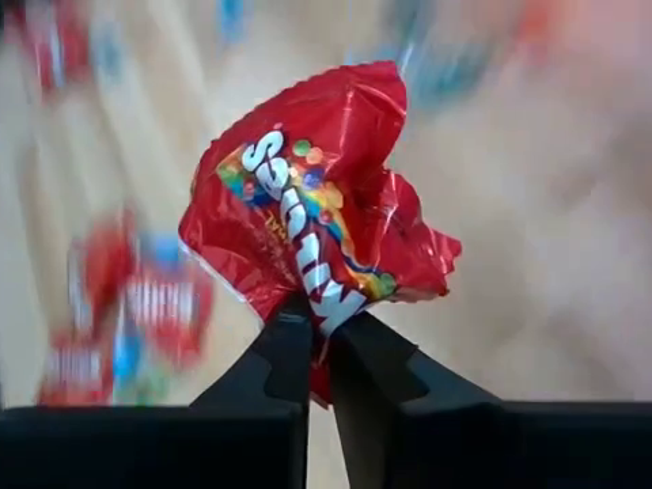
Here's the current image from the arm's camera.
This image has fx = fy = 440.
* **the spot at (633, 272) depth from viewpoint (inches):** 9
* **larger camera distance the spot at (488, 64) or the spot at (207, 231):** spot at (488, 64)
* **more distant: the spot at (166, 63) or the spot at (37, 366):** spot at (166, 63)
* **distance the spot at (166, 63) to the spot at (366, 374) (inches):** 16
* **measured depth of the spot at (148, 112) (inches):** 15
